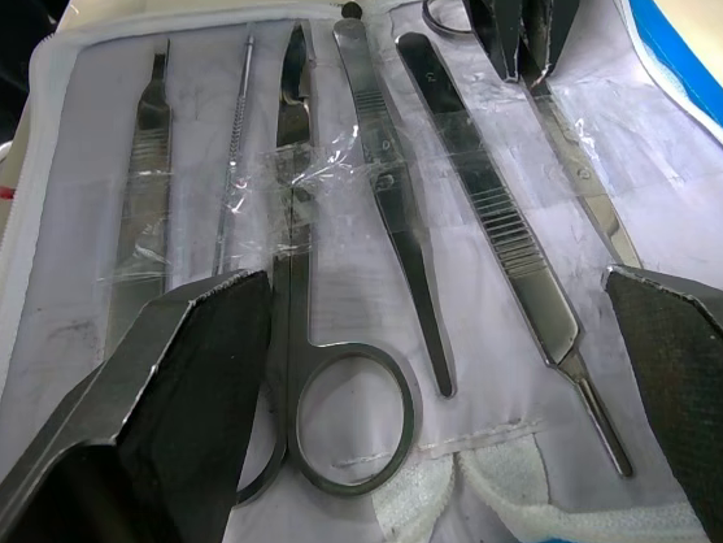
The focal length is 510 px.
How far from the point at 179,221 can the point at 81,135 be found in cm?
4.3

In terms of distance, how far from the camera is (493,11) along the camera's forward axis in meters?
0.119

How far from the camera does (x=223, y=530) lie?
3.10 inches

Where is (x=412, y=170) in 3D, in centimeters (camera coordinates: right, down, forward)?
(1.2, -2.3, 11.7)

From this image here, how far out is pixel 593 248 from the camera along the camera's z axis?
0.102 meters

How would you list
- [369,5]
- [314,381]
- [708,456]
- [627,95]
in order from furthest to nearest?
1. [369,5]
2. [627,95]
3. [314,381]
4. [708,456]

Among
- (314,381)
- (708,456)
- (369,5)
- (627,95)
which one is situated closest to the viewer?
(708,456)

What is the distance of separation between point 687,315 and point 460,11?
112mm

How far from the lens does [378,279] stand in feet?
0.341

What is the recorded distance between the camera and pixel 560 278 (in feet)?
0.327

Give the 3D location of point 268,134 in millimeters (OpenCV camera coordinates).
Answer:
(-23, -34, 128)

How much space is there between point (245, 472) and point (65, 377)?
0.042m

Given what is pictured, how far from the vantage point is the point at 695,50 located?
0.415 ft

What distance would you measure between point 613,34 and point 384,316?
0.336ft

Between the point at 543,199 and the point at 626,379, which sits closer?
the point at 626,379

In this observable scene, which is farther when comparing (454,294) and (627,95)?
(627,95)

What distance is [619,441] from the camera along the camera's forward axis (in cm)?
8.4

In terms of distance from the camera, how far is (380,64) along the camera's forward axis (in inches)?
5.39

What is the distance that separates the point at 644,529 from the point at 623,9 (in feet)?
0.423

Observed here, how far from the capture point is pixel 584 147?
11.5 centimetres

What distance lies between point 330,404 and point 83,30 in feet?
0.451

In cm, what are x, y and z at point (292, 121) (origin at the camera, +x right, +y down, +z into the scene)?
(-1.7, -3.8, 12.9)

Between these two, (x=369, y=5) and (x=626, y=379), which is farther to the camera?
(x=369, y=5)
